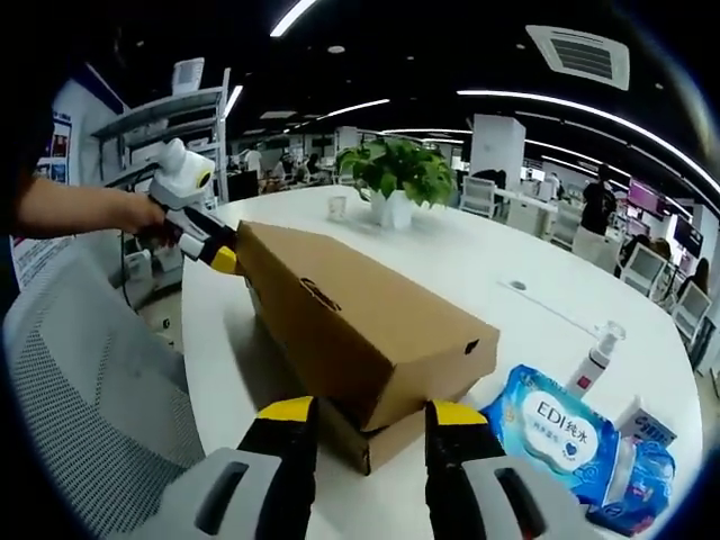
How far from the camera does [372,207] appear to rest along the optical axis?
2.505 ft

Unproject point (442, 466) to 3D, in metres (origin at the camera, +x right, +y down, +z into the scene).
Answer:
(0.024, 0.059, 0.060)

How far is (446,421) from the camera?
0.083m

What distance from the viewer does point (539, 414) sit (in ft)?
0.534

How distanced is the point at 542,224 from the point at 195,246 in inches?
140.08

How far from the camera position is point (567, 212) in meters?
2.004

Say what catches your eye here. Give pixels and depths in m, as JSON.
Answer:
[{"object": "shoe box", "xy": [360, 332], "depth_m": 0.103}]

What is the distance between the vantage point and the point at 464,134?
484.3 centimetres

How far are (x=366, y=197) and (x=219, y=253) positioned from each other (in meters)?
0.686

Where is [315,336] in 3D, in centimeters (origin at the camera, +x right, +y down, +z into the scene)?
(-3.0, 2.6, 12.4)

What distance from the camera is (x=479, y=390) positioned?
0.237m

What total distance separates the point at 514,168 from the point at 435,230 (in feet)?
17.011

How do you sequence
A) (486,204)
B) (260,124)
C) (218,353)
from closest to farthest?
(218,353)
(486,204)
(260,124)

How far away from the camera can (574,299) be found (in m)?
0.413

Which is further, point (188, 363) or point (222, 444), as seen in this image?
point (188, 363)

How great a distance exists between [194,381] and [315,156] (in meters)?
6.305

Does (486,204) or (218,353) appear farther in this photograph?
(486,204)

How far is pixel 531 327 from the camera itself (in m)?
0.334
